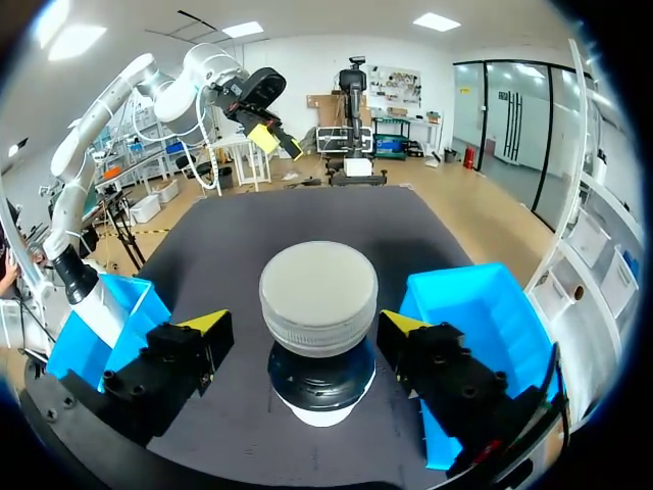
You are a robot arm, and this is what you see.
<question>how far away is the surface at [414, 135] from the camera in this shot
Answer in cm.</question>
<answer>~371.2 cm</answer>
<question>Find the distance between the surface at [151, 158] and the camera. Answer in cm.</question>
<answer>~239.6 cm</answer>
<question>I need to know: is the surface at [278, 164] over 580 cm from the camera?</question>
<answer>no</answer>
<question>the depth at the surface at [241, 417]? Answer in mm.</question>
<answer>~164 mm</answer>
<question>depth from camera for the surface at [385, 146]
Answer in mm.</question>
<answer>~3573 mm</answer>
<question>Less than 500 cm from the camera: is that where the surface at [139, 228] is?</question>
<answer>yes</answer>
